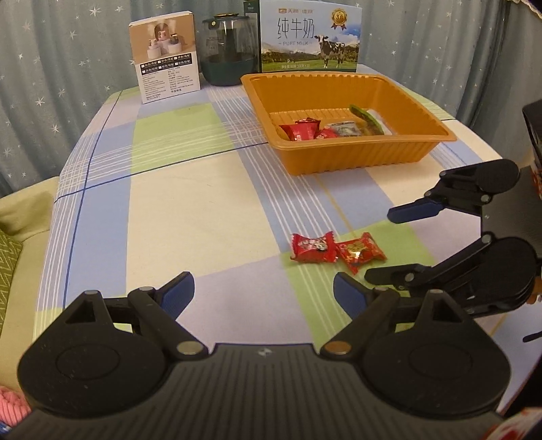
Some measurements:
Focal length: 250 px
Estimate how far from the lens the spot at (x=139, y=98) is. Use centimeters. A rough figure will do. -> Depth: 50 centimeters.
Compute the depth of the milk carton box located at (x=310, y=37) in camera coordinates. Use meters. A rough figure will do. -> Depth: 0.48 meters.
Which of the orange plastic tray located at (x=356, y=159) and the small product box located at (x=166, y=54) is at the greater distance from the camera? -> Farther: the small product box
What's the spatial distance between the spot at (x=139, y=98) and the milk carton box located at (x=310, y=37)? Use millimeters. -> Approximately 425 millimeters.
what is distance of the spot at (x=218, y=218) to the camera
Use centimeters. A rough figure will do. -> Around 26 centimeters.
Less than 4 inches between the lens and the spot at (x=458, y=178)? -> no
